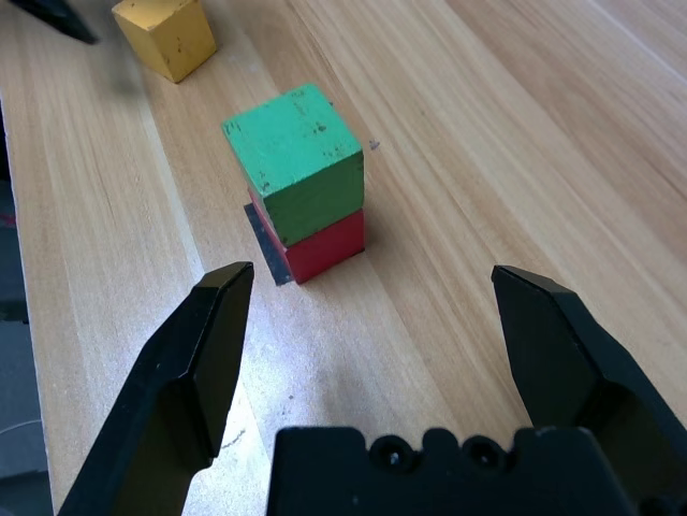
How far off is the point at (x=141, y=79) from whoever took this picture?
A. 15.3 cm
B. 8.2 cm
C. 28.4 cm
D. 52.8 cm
C
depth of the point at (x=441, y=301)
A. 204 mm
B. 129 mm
A
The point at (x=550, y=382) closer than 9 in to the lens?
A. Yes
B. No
A
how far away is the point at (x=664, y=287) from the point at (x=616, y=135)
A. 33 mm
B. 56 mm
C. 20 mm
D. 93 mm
D
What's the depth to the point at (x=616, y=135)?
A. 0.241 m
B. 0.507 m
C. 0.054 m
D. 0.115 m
A
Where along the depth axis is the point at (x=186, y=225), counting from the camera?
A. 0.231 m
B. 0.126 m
A
